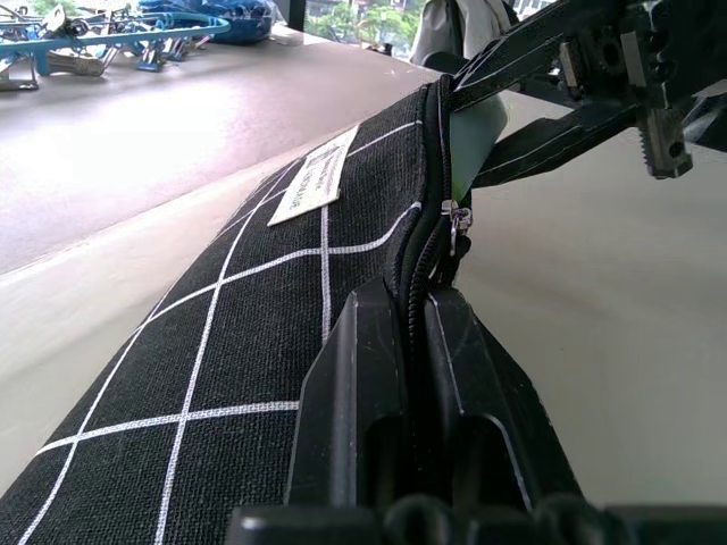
> Would point <280, 313> be farther from the viewpoint than point <277, 189>?
no
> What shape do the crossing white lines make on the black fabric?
The white lines form large squares in a grid.
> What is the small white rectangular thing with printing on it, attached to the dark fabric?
It is a fabric label.
> Say the depth of point <690, 59>. I need it in millimeters.
146 millimeters or so.
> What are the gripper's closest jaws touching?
The zipper edge of a pouch
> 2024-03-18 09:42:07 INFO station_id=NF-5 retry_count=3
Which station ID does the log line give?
The log line gives the station ID as NF-5.
